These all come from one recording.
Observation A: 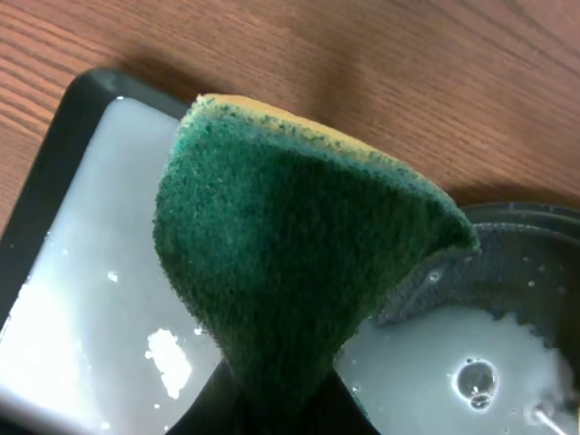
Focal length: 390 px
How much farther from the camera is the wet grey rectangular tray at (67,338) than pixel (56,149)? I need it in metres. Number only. 0.038
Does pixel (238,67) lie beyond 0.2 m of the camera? Yes
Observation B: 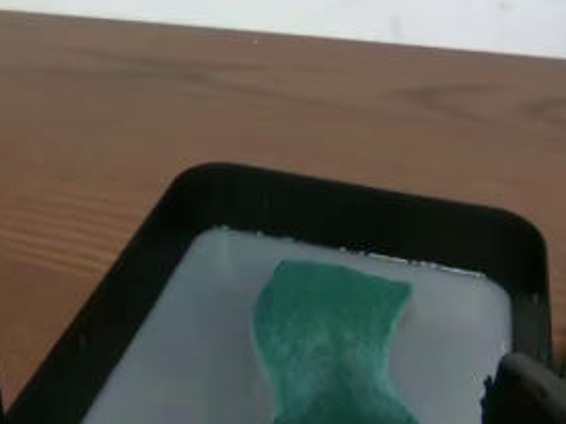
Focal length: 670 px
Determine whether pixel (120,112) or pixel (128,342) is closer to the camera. pixel (128,342)
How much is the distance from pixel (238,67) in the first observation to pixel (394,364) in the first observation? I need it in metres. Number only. 0.247
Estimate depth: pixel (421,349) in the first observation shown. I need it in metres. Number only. 0.297
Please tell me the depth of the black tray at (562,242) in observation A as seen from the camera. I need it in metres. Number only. 0.294
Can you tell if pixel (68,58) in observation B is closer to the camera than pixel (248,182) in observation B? No
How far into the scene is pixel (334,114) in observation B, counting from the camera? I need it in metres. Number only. 0.502
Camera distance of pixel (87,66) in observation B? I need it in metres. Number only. 0.567
